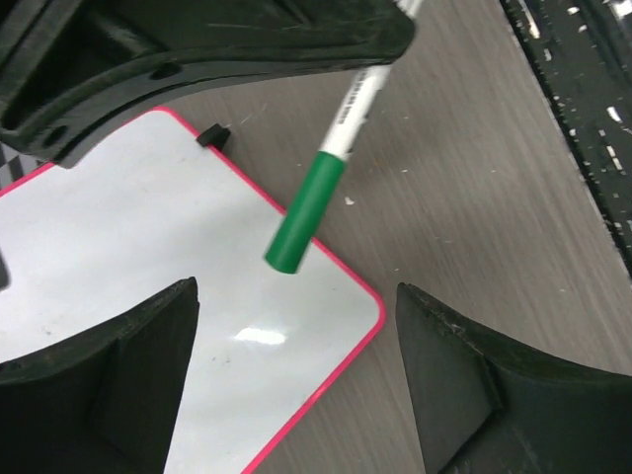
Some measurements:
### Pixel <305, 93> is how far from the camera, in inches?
17.6 inches.

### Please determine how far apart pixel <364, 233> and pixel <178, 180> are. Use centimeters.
19.9 centimeters.

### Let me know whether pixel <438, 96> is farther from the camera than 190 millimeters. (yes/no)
Yes.

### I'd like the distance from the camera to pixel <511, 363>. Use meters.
0.078 meters.

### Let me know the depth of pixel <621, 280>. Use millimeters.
343 millimeters.

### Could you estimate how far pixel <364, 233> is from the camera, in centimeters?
43.0 centimeters.

